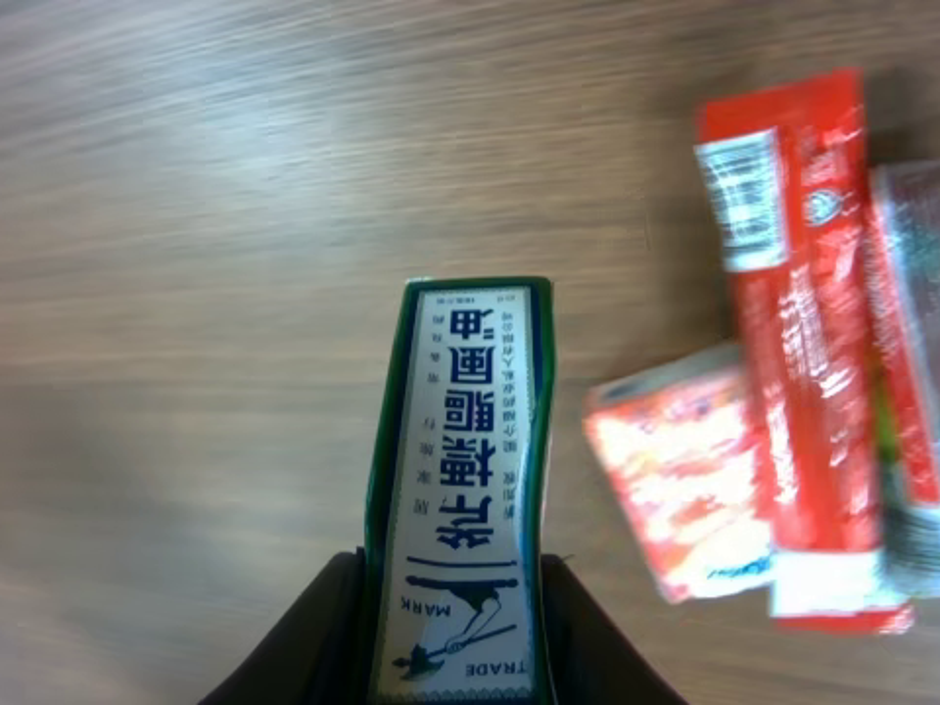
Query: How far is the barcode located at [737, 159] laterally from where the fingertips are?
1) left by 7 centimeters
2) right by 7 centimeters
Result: 2
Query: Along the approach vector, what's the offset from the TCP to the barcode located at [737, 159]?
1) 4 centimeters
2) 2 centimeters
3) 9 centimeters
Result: 3
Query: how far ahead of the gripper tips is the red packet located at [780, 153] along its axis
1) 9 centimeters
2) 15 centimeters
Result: 1
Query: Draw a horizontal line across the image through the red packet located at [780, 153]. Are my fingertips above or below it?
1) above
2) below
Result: 2
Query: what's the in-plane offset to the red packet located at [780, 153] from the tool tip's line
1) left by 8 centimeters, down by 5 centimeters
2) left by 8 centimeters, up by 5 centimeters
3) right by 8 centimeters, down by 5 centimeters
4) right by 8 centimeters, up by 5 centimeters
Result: 4
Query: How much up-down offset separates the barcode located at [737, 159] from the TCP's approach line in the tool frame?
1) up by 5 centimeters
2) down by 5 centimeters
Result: 1
